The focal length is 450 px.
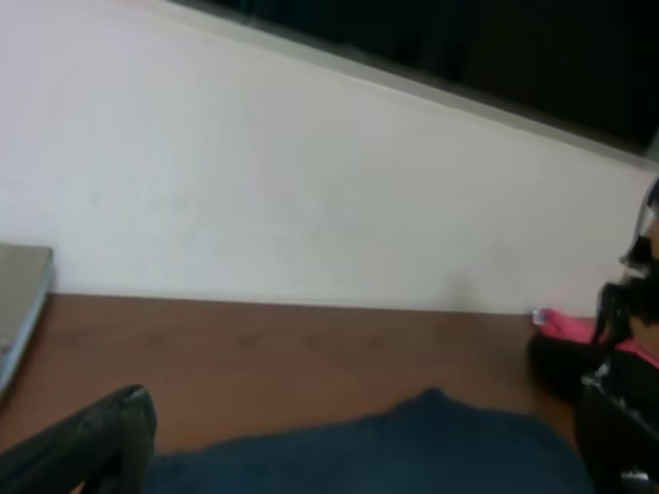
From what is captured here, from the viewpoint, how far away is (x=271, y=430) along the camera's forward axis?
0.464 meters

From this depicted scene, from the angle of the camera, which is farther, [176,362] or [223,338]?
[223,338]

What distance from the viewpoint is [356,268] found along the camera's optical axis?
71.4 cm

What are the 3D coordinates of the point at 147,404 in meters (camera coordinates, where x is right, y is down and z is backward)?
(-0.038, 0.033, -0.097)

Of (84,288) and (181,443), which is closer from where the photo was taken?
(181,443)

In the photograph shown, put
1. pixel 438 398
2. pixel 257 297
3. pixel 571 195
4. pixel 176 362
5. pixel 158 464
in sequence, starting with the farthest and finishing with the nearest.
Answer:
pixel 571 195 > pixel 257 297 > pixel 438 398 > pixel 176 362 > pixel 158 464

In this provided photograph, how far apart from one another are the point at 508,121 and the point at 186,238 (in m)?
0.518

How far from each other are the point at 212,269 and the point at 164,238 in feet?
0.259

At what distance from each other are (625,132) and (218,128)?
754 millimetres

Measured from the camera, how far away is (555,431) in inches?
22.60

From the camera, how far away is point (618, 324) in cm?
47.7

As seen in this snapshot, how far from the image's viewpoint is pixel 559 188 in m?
0.776

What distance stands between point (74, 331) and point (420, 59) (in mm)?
568

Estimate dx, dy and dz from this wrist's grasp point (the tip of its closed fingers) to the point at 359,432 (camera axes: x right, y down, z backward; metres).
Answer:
(0.026, 0.170, -0.391)

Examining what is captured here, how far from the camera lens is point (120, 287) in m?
0.612

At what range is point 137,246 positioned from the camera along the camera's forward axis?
0.592m

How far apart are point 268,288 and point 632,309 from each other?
1.574 feet

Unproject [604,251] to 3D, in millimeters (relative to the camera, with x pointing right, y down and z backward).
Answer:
(587, 10, -901)

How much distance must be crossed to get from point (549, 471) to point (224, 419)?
14.91 inches

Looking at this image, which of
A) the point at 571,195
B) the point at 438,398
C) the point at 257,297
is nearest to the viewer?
the point at 438,398

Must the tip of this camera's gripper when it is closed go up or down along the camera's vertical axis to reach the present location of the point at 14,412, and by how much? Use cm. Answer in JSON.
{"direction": "down", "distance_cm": 11.2}

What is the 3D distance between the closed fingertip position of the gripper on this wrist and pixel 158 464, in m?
0.373

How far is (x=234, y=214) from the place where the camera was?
613 millimetres

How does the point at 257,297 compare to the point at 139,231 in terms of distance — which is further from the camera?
the point at 257,297

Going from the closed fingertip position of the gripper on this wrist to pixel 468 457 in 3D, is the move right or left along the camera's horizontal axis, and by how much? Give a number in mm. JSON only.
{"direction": "right", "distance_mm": 151}

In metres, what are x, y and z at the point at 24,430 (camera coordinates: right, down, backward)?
(-0.260, 0.157, -0.400)

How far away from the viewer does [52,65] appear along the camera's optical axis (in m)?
0.479
